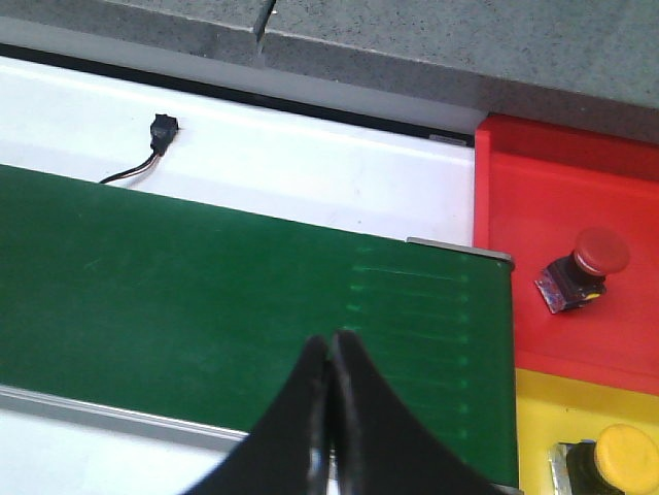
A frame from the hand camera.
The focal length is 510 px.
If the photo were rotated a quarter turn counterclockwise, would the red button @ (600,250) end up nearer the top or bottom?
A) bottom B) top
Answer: B
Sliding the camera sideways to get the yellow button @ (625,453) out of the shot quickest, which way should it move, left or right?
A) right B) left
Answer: B
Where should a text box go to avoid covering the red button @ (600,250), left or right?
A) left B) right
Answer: A
